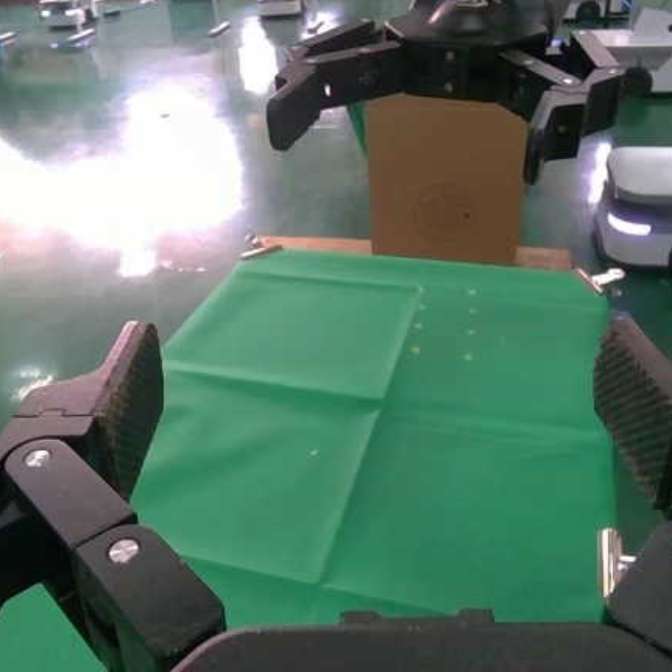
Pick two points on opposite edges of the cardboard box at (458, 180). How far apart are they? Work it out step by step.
True span ≈ 36.2 cm
Endpoints: (369, 172), (522, 186)
Span in pixels = √((522 − 369)² + (186 − 172)²) = 154 px
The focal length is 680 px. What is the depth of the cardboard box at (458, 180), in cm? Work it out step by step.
Depth = focal length × true span / span in pixels = 680 × 36.2 / 154 = 159.8 cm
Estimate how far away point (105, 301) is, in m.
2.287
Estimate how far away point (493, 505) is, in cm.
69.1
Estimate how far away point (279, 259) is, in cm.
109.6
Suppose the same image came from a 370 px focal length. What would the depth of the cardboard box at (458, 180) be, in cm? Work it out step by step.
Depth = focal length × true span / span in pixels = 370 × 36.2 / 154 = 87.0 cm
